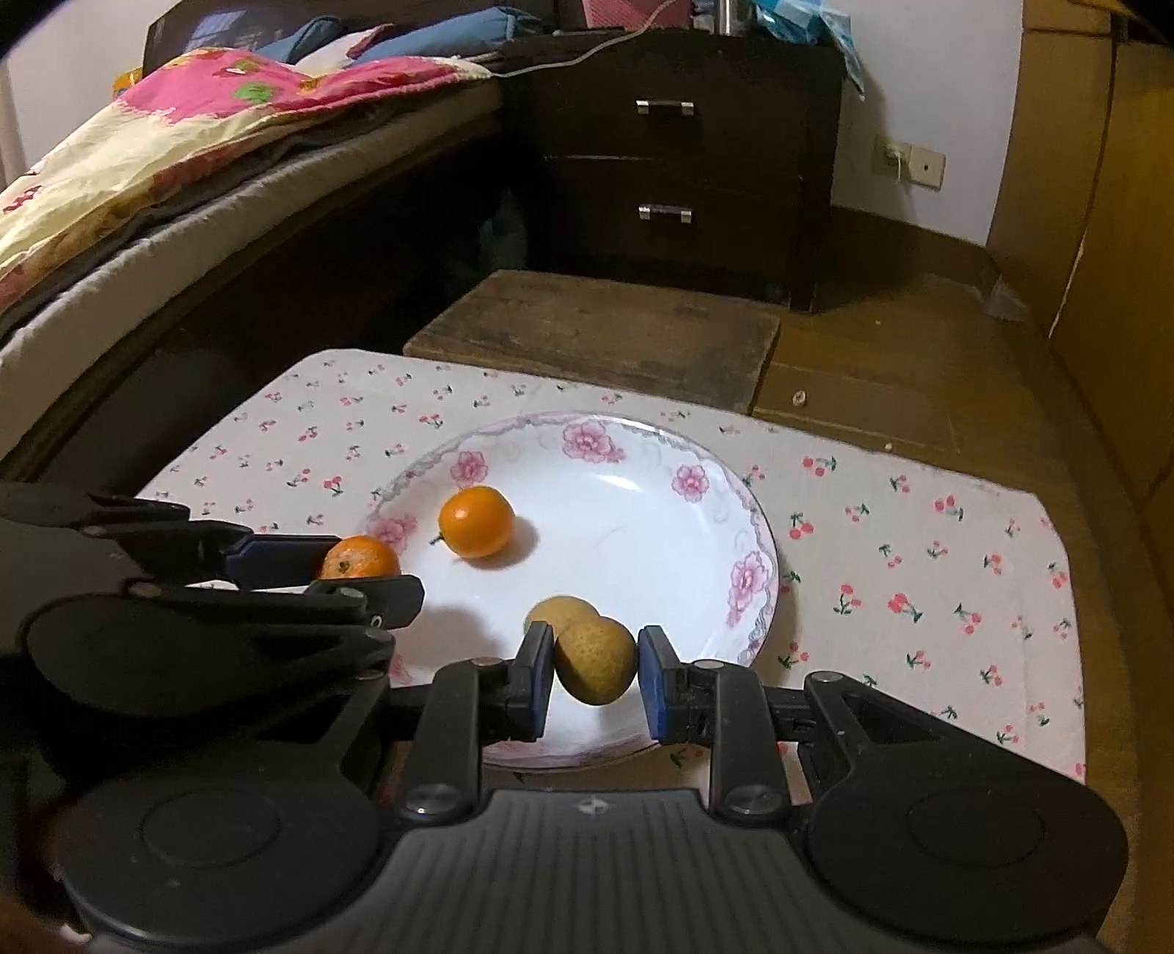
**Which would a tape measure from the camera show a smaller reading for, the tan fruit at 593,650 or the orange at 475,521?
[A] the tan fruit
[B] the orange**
A

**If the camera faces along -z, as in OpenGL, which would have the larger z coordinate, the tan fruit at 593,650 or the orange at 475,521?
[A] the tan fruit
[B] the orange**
A

